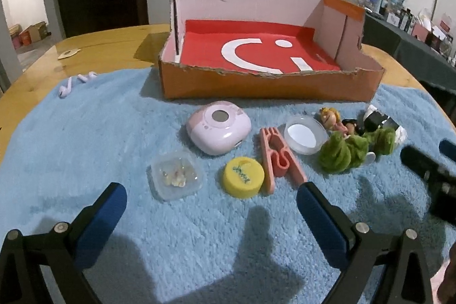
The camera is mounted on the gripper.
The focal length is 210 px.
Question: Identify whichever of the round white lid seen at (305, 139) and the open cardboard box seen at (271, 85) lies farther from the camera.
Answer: The open cardboard box, I'd say.

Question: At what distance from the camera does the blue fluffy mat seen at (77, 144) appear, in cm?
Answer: Roughly 17 cm.

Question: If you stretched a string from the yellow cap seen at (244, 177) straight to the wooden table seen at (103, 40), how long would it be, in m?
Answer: About 0.46 m, straight-line.

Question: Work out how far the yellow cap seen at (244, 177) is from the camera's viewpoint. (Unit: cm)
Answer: Close to 13 cm.

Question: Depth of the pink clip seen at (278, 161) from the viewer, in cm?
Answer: Close to 14 cm.

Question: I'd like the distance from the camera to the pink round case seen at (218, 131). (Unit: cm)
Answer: Somewhere near 15 cm.

